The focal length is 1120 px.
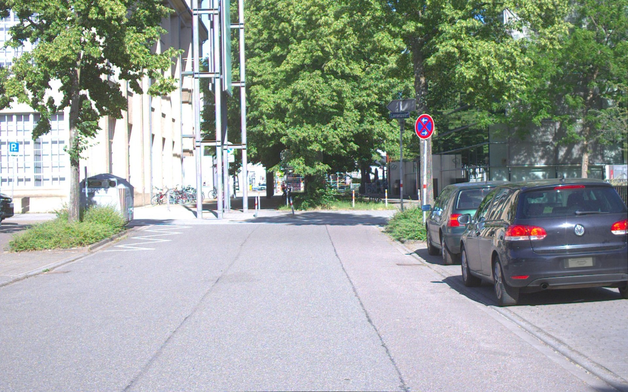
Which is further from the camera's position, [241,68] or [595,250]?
[241,68]

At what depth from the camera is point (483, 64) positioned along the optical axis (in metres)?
26.7

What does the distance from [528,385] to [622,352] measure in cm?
176

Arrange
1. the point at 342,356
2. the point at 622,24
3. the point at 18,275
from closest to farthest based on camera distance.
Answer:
the point at 342,356
the point at 18,275
the point at 622,24

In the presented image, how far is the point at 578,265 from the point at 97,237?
16073 millimetres

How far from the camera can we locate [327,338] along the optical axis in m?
11.0

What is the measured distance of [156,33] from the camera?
2933 centimetres

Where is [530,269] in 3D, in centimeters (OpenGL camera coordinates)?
(251, -88, -1288)

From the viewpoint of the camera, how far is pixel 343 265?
2051 centimetres

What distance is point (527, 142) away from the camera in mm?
52063

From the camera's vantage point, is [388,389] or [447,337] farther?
[447,337]

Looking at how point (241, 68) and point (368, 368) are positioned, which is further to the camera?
point (241, 68)

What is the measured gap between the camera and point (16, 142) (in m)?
52.8

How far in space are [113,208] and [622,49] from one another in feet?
78.1

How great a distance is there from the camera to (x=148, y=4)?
30.8 meters

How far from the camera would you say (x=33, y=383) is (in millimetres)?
8787

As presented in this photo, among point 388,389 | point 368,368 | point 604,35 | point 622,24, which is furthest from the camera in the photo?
point 622,24

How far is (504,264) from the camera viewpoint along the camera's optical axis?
1368 centimetres

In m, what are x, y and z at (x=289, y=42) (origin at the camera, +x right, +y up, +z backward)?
(-1.00, 6.84, -51.62)

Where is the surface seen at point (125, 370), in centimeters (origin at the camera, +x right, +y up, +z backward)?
(-152, -144, -913)

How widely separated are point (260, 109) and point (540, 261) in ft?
132

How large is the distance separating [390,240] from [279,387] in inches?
762

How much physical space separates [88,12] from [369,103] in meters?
25.0
